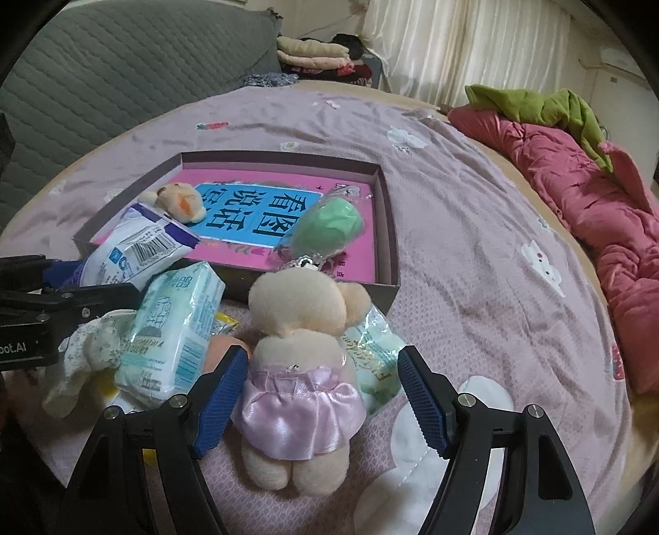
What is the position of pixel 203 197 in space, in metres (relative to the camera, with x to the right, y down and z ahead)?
(-0.145, -0.101, 0.267)

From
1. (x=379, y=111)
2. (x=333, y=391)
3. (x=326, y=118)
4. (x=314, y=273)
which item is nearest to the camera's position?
(x=333, y=391)

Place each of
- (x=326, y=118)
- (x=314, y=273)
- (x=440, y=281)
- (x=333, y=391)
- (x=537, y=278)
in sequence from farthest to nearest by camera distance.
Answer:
(x=326, y=118)
(x=537, y=278)
(x=440, y=281)
(x=314, y=273)
(x=333, y=391)

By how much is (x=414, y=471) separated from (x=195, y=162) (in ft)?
1.433

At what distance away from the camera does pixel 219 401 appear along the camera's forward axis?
0.081 metres

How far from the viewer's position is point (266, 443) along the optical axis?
0.078 m

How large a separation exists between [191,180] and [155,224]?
0.665ft

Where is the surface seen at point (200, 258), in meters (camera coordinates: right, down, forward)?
(-0.105, -0.020, 0.196)

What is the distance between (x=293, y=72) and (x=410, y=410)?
6.513 feet

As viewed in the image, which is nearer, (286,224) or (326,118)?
(286,224)

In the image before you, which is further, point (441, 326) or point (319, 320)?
point (441, 326)

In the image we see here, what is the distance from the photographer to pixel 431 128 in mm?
573

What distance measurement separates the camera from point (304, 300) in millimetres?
111

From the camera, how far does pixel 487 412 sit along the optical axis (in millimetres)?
63

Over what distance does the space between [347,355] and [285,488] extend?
0.270ft

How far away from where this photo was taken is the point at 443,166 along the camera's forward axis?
1.302ft

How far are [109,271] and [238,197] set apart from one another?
18.7 cm

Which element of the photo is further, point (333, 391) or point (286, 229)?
point (286, 229)

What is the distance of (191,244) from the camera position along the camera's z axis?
0.478 ft

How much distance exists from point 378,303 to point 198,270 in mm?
110

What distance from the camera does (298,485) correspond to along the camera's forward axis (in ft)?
0.259

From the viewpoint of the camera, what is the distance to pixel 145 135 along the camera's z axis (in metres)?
0.418

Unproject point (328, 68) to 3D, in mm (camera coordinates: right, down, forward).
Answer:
(25, -1469, 1296)
